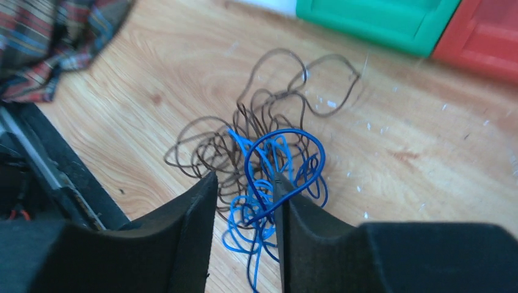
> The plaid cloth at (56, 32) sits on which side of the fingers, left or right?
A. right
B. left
B. left
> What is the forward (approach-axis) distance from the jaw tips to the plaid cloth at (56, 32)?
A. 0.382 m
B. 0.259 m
B. 0.259 m
